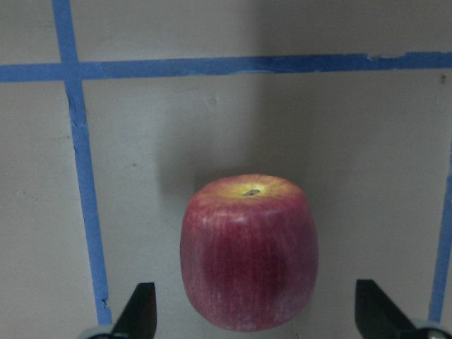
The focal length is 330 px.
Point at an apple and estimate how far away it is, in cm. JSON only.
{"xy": [250, 250], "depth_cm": 14.9}
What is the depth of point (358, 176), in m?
0.213
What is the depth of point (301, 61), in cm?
19.4
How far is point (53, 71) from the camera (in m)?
0.190
